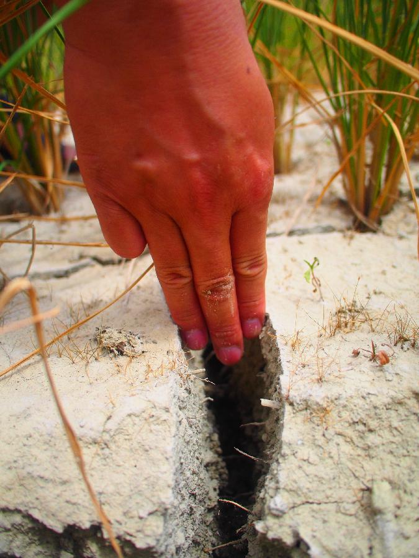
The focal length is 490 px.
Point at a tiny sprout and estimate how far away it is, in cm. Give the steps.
Position in the image: (313, 276)
Opposite edges: (314, 256), (321, 299)
Size in pixels = √((321 − 314)² + (299 − 256)²) = 44 px
True size ≈ 2.4 cm
Depth = focal length × true size / size in pixels = 490 × 2.4 / 44 = 26.7 cm
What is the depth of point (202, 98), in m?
0.191
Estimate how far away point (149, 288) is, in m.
0.289
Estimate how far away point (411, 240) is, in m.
0.314
